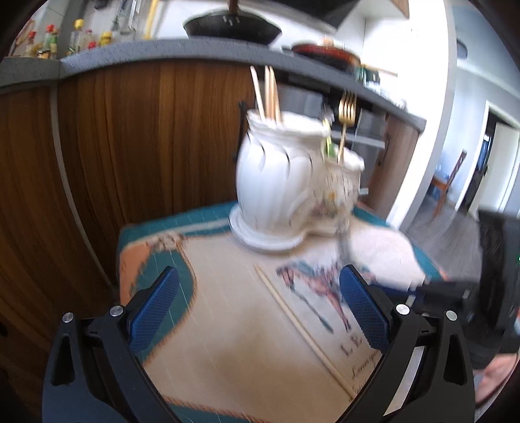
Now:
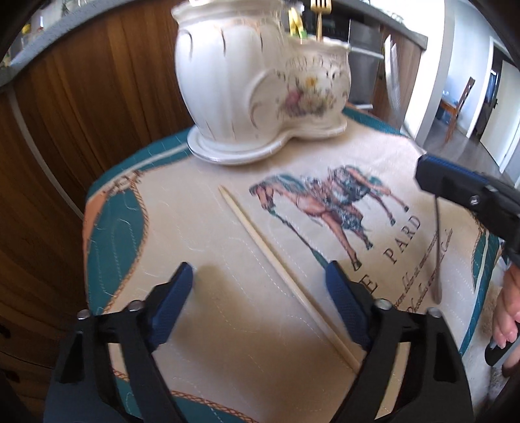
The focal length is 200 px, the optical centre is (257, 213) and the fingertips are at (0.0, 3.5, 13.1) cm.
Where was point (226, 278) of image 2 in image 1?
[260, 332]
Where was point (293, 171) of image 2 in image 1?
[307, 259]
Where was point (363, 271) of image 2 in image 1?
[354, 333]
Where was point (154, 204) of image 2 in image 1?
[201, 269]
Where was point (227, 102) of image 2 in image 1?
[277, 209]
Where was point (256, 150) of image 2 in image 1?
[283, 241]
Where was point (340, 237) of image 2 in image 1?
[338, 310]
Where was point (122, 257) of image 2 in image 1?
[173, 308]
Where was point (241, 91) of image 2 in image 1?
[289, 203]
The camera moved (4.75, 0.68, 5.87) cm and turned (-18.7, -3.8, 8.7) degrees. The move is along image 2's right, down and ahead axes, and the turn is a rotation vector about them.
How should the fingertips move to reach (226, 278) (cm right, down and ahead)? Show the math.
Match in image 1: (260, 332)
Lens distortion: too large to triangulate
Depth ≈ 12.2 cm
Right of the camera ≈ -2.0 cm
Down from the camera ≈ 4.1 cm
Offset = (right, down, depth) - fingertips = (-2.0, 4.1, 12.2) - (0.0, 3.5, 13.1) = (-2.0, 0.6, -0.9) cm
If I closed now, would that point be between the fingertips? yes
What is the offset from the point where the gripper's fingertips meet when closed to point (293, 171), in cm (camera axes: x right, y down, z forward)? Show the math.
Match in image 1: (307, 259)
Lens distortion: too large to triangulate
Depth ≈ 18.1 cm
Right of the camera = (x - centre x) × depth / focal length = (293 - 257) × 18.1 / 200 = 3.3 cm
Down from the camera = (y - centre y) × depth / focal length = (171 - 213) × 18.1 / 200 = -3.8 cm
Offset = (right, down, depth) - fingertips = (3.3, -3.8, 18.1) - (0.0, 3.5, 13.1) = (3.3, -7.3, 5.0) cm
If I closed now, would that point be between the fingertips? no
